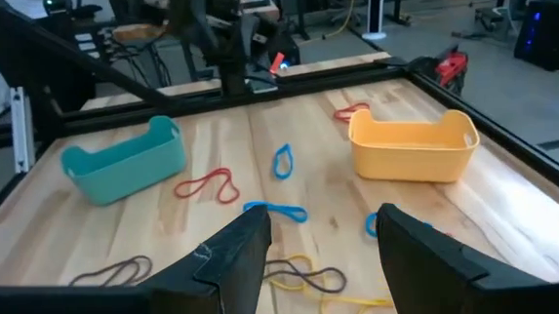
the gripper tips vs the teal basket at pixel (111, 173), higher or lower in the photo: lower
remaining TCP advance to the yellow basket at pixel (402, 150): 0.262 m
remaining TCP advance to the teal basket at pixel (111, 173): 0.282 m
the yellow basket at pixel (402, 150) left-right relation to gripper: right
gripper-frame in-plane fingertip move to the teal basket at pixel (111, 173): 0.252 m left, then 0.097 m down
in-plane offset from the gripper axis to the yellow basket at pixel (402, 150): 0.112 m right, then 0.059 m down
